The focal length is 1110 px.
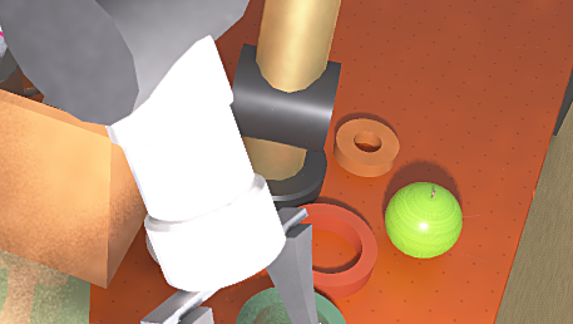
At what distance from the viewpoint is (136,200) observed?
109.7 cm

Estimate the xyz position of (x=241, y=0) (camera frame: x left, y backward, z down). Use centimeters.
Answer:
(2.5, -60.9, -8.8)

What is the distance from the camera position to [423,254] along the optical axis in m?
1.148

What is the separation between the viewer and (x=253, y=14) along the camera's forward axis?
140.5 centimetres

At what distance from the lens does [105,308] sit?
1.082 meters

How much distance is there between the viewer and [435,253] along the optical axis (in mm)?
1148

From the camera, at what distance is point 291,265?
679 millimetres

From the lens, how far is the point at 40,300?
3.531ft

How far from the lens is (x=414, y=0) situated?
146.7cm

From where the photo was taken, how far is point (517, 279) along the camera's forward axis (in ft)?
7.532
